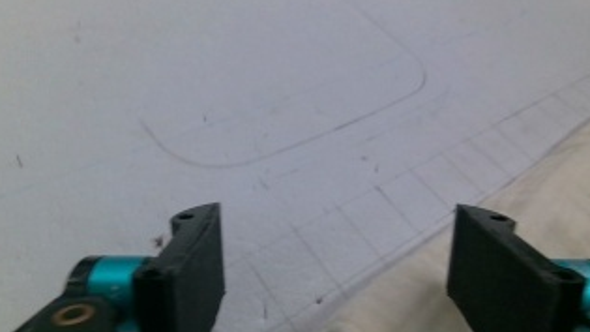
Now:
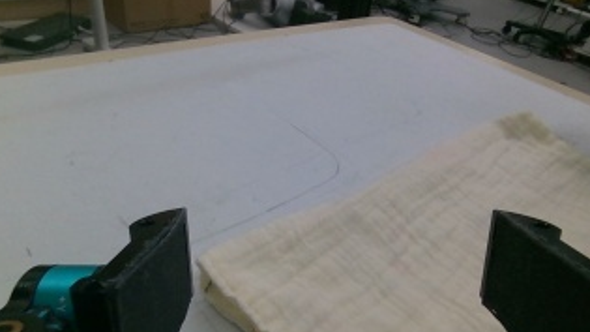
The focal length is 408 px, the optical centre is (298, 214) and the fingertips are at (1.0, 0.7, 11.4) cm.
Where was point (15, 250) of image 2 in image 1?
[2, 157]
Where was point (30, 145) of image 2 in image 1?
[22, 10]
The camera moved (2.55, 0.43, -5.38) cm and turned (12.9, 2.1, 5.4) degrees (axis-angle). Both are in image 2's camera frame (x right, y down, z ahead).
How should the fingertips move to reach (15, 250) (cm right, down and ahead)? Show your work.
Match in image 1: (2, 157)
Lens distortion: small
Without the rotation = (2, 157) rotated by (-12.9, -2.1, -5.4) degrees = (-22, 279)
Disparity in x = -22 − 15 = -37 px
Pixels from centre = -22 − 298 = -320 px
Depth = (focal length × move right − pixels from centre × move ahead) ÷ disparity = (408 × 2.55 − (-320) × (-5.38)) ÷ (-37) = (1040.4 − 1721.6) ÷ (-37) = -681.2 ÷ (-37) = 18.4 cm
Right of the camera ≈ -12.9 cm
Down from the camera ≈ 1.7 cm
From the fingertips = (right, down, depth) − fingertips = (-12.9, 1.7, 18.4) − (1.0, 0.7, 11.4) = (-13.9, 1.0, 7.0) cm
Would the fingertips close on that exact spot? no
